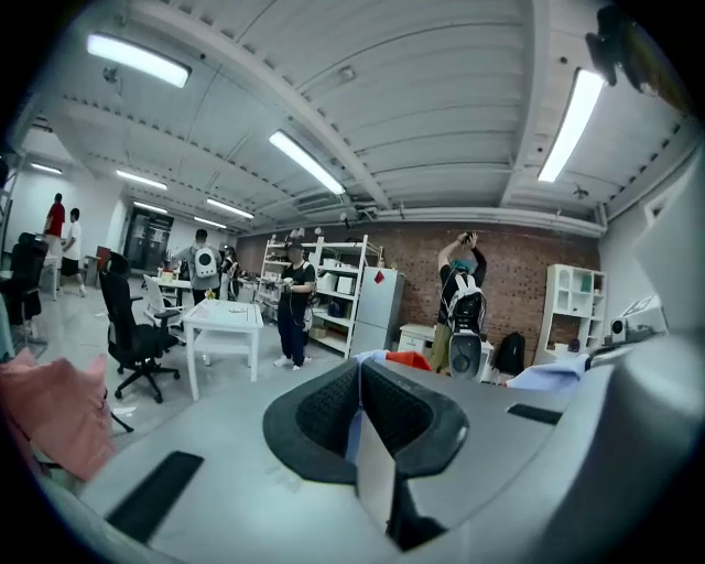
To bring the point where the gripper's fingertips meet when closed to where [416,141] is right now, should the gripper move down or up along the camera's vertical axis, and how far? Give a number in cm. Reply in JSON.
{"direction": "up", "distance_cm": 160.1}

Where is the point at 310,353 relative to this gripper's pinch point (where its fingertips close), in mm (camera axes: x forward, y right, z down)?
(2374, -739, 1104)

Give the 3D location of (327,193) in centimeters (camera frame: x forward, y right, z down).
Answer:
(280.4, -51.3, -160.5)

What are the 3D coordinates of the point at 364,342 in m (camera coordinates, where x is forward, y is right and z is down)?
(2.375, 0.122, 0.909)

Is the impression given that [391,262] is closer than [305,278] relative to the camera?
No

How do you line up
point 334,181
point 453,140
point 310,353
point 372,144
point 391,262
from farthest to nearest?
point 391,262, point 310,353, point 334,181, point 372,144, point 453,140

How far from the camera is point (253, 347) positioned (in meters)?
1.116

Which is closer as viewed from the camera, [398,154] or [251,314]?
[251,314]

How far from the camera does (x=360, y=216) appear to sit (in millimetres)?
3121

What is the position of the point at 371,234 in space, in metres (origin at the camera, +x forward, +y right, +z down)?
(3.196, 0.315, -0.927)

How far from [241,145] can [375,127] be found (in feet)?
6.155

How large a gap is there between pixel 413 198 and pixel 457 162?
44.15 inches

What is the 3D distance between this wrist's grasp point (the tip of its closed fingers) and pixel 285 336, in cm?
213.1

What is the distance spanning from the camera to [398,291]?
2.429 m

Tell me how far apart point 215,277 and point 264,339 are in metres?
1.307

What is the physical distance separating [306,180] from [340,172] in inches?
28.78

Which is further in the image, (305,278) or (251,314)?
(305,278)

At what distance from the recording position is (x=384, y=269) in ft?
7.653

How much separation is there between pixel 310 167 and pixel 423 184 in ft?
5.422

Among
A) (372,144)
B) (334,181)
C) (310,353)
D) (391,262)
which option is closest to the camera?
(372,144)

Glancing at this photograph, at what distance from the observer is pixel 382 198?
2.668m

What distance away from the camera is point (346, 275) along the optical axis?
2976 millimetres

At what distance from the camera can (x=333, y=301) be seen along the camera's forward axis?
285.6cm

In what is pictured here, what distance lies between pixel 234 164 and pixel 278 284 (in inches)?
95.68

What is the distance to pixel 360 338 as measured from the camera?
240.8 centimetres

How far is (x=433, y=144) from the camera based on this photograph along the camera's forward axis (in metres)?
1.439

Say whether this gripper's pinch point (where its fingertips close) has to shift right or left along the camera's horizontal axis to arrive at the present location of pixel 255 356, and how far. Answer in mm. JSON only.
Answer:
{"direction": "left", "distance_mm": 797}
